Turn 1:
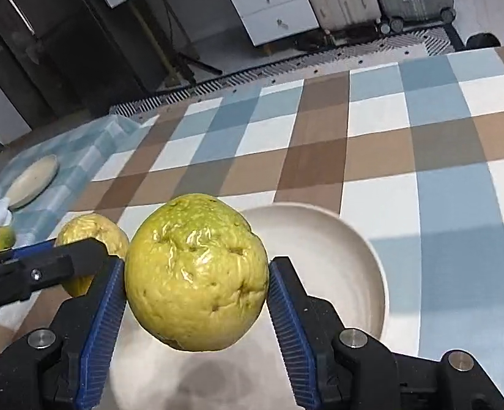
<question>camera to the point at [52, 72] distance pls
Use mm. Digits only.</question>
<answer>2258</answer>
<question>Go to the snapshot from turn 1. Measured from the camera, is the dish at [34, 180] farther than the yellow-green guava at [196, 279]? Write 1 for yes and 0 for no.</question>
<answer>1</answer>
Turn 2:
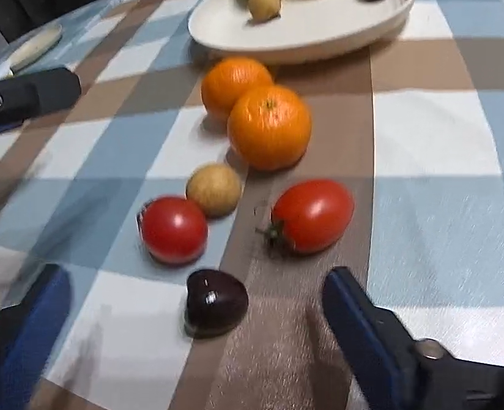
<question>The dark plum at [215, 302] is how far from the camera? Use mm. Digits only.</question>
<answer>139</answer>
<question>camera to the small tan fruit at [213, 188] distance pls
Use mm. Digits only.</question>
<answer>177</answer>
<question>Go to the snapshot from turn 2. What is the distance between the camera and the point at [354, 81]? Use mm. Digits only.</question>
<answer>229</answer>
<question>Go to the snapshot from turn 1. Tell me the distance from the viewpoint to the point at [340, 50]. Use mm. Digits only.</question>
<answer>1621</answer>
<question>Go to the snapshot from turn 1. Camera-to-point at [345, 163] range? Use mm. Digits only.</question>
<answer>358</answer>
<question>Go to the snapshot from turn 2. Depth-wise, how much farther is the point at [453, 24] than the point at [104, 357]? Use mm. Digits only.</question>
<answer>85</answer>
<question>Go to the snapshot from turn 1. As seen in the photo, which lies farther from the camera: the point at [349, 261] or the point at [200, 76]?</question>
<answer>point at [200, 76]</answer>
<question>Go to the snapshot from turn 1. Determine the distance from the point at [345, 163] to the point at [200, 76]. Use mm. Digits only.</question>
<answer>2013</answer>
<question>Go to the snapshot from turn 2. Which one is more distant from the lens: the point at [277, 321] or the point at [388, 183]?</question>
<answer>point at [388, 183]</answer>
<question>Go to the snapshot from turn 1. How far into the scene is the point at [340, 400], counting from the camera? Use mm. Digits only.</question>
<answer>67</answer>
